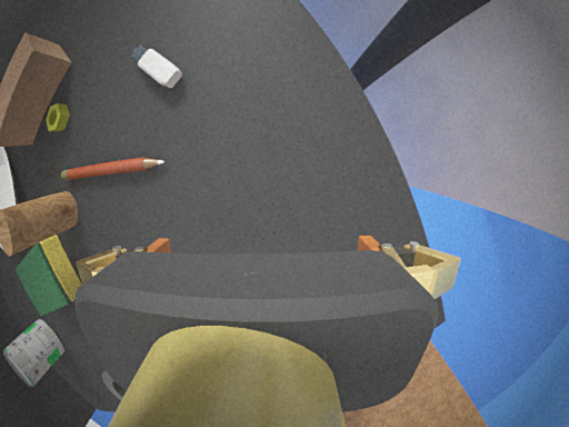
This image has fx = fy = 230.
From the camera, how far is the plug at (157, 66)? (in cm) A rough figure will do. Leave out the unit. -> 13
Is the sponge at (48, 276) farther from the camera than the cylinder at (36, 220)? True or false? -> true
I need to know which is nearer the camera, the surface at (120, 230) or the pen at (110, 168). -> pen at (110, 168)
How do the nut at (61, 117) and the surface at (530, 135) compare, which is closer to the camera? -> nut at (61, 117)
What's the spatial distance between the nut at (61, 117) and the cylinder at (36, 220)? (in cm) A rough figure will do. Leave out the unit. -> 10
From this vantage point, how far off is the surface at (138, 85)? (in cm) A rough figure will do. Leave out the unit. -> 14
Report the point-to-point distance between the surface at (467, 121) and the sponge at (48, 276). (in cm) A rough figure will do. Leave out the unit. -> 60
